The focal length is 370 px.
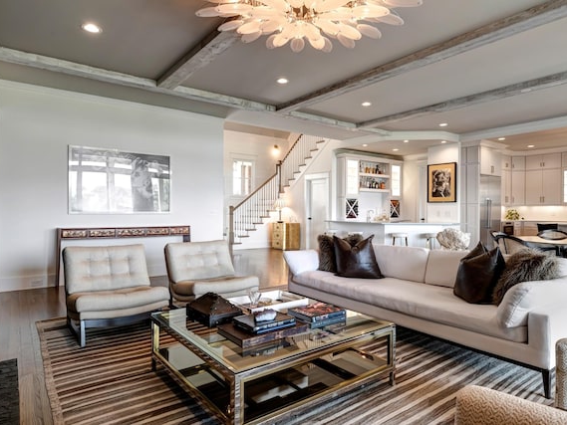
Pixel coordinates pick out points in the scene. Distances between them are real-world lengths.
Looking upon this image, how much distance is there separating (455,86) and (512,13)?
2.12 metres

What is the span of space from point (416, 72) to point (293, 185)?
6.78m

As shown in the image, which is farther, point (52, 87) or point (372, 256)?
point (52, 87)

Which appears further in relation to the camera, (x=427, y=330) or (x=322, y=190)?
(x=322, y=190)

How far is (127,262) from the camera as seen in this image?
3.97 meters

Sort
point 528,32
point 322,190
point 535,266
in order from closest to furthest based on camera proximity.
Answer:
1. point 535,266
2. point 528,32
3. point 322,190

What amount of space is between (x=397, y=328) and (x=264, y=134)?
9253 mm

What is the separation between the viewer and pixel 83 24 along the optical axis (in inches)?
143

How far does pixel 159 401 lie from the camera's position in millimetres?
2290

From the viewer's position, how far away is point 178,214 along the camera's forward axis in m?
6.78

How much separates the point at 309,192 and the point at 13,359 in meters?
8.69

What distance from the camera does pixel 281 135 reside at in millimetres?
12269

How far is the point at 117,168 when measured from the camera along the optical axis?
6.14 metres

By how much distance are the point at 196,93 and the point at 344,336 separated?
452cm

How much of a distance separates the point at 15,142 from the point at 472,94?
22.7 feet

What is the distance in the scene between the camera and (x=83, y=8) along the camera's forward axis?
333cm

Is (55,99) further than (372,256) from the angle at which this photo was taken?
Yes

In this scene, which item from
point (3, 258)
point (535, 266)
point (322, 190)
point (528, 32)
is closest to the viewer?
point (535, 266)

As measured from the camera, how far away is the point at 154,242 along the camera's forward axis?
6511 millimetres

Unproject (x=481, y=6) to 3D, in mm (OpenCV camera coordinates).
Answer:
(1732, -1800, 3161)

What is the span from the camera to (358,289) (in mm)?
3589

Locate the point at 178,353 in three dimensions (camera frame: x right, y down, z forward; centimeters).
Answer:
(-78, 105, 273)

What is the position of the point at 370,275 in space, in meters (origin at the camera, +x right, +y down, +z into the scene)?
(0.95, 0.69, 4.00)
